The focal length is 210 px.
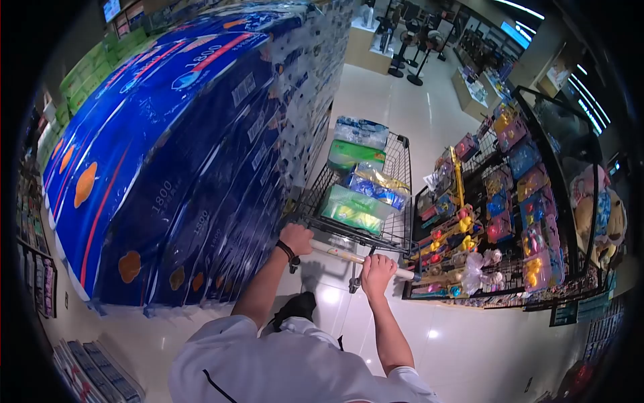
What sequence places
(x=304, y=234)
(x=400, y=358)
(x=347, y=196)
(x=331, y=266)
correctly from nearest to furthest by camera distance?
(x=400, y=358) < (x=304, y=234) < (x=347, y=196) < (x=331, y=266)

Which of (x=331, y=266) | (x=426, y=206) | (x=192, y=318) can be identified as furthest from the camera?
(x=331, y=266)

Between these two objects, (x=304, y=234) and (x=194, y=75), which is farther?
(x=304, y=234)

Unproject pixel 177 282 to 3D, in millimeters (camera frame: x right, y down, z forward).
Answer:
(-237, 112, 244)

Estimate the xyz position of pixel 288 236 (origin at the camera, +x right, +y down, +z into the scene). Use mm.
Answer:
(-122, 77, 608)

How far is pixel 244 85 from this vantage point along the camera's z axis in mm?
279

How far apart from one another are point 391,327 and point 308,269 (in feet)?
3.466

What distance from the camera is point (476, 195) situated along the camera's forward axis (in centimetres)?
120.2

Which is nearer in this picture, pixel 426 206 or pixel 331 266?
pixel 426 206

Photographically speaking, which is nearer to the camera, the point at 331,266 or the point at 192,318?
the point at 192,318

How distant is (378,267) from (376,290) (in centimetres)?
7.2

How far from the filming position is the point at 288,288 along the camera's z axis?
4.666 ft

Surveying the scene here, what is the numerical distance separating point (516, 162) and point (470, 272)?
1.770 ft

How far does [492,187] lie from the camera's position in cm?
78.9

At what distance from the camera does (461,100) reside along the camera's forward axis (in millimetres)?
2498

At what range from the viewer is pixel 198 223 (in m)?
0.282

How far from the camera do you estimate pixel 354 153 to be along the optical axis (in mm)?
772

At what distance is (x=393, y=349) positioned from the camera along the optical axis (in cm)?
43.7

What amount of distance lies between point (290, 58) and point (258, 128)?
247mm

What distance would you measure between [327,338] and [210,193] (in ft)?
1.836

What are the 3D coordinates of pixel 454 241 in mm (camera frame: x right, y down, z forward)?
(728, 181, 1040)

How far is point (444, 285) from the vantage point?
0.979m

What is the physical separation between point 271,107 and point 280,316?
24.64 inches
